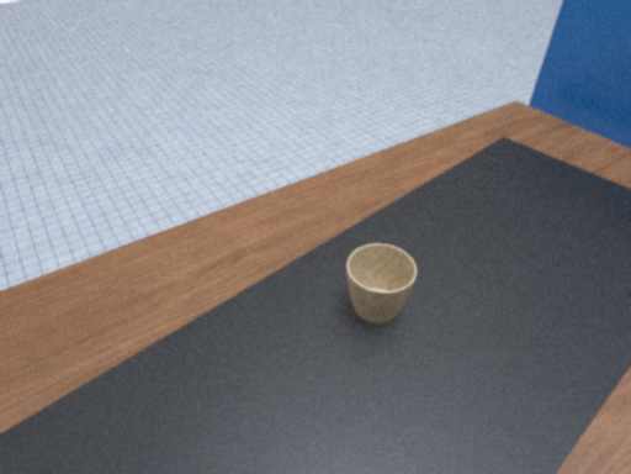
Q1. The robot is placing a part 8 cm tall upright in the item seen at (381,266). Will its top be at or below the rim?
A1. No.

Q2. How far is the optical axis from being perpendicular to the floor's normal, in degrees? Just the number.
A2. 41

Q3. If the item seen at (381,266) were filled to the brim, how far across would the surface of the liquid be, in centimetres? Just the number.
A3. 5

